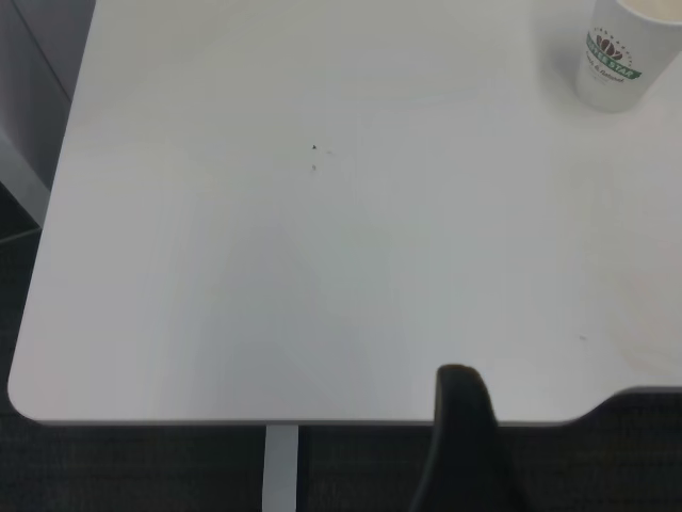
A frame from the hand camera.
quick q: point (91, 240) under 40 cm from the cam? No
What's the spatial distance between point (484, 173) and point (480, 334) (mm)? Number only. 146
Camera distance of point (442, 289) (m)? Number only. 0.512
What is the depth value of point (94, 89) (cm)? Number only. 60.6
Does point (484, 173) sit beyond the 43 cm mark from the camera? Yes
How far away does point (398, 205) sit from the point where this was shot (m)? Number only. 0.546
